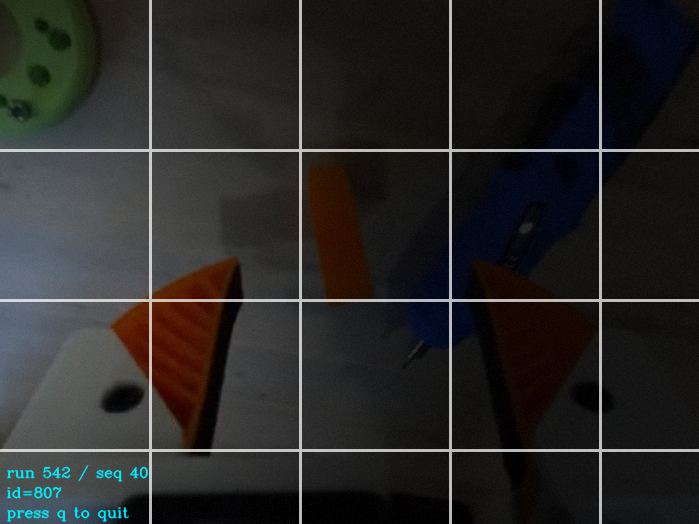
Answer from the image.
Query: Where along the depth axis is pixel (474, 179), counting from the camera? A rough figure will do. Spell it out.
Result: Thirty centimetres
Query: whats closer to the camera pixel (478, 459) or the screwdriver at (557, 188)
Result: The screwdriver at (557, 188)
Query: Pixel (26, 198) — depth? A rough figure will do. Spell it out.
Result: Twenty-eight centimetres
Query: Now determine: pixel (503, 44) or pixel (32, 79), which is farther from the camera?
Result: Pixel (503, 44)
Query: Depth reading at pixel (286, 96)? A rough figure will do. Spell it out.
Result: Twenty-eight centimetres
